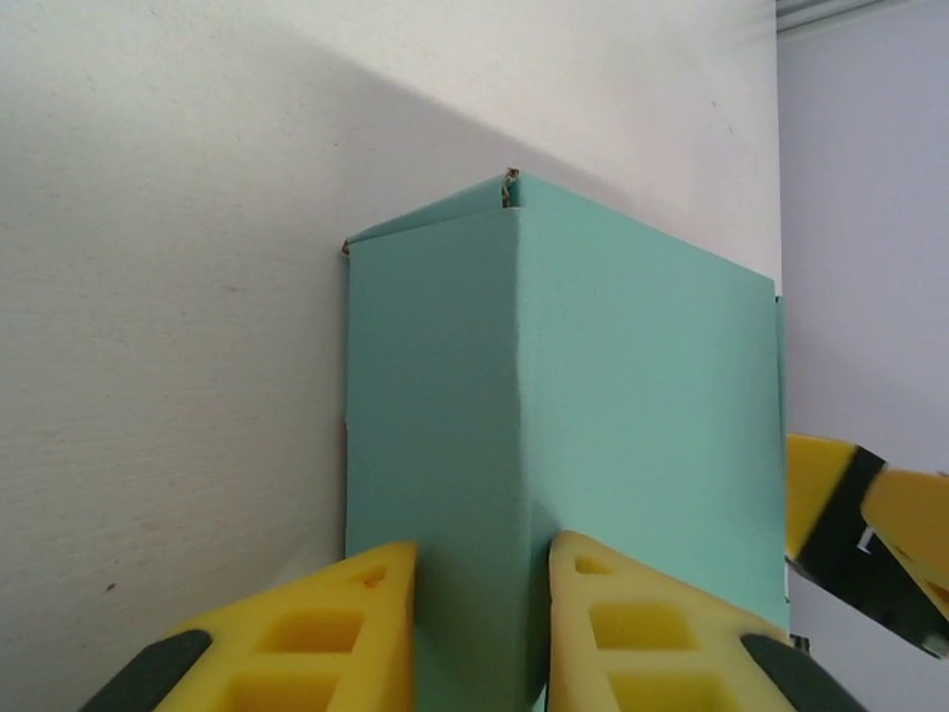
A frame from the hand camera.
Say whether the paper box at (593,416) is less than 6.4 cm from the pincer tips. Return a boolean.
true
